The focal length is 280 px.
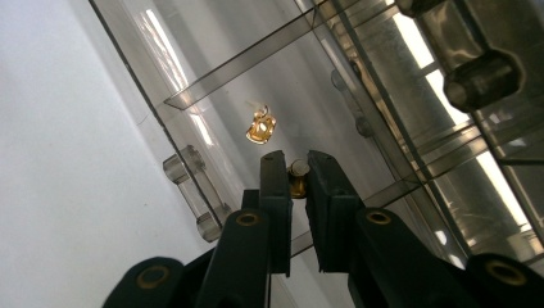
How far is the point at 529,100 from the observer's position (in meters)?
0.060

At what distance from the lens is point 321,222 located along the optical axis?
0.252ft

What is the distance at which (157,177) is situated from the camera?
0.150 meters

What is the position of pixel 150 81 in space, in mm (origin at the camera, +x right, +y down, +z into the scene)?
(-65, -39, 151)

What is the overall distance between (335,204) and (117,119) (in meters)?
0.131

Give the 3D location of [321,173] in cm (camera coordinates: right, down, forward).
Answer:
(1.5, 0.6, 8.3)

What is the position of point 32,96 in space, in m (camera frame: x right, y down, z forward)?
(-0.131, -0.031, 0.151)

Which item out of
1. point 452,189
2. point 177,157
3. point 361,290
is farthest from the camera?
point 452,189

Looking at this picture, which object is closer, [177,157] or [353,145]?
[177,157]

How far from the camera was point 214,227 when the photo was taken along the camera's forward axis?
3.26 inches

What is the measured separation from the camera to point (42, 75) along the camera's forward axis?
0.497 ft

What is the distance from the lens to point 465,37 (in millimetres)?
62

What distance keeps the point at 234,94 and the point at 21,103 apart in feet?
0.384

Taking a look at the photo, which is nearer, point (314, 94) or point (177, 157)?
point (177, 157)

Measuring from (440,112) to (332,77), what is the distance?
6.0 centimetres

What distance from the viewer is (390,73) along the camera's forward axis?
0.147 metres

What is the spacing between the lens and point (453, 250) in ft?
0.484

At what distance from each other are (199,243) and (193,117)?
6.8 centimetres

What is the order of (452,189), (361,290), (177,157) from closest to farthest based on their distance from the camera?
1. (361,290)
2. (177,157)
3. (452,189)

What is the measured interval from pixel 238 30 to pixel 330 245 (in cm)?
12.3

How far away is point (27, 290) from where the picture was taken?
150 millimetres

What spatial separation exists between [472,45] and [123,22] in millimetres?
161

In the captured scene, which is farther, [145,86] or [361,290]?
[145,86]
